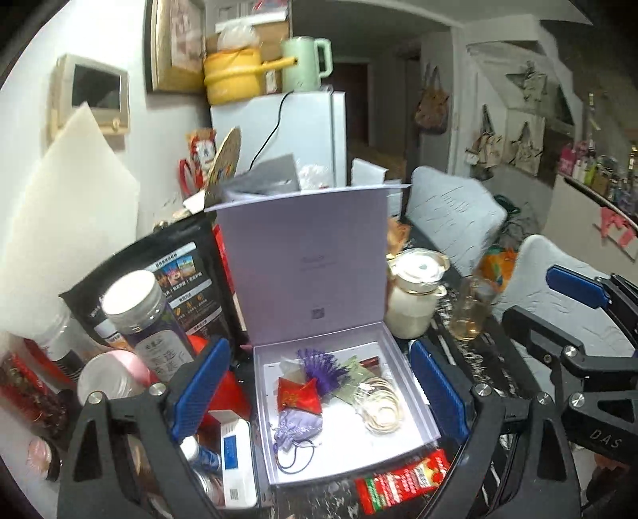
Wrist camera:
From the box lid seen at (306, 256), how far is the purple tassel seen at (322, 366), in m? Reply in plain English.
Going straight from the box lid seen at (306, 256) to the purple tassel seen at (322, 366) covers 0.166 m.
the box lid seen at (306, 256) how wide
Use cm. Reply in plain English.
The breadth of the box lid seen at (306, 256) is about 21.4 cm.
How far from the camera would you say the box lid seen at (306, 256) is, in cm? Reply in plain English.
The camera is separated from the box lid seen at (306, 256) by 31.8 cm.
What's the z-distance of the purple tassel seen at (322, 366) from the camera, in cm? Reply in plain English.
The purple tassel seen at (322, 366) lies at roughly 34.9 cm from the camera.
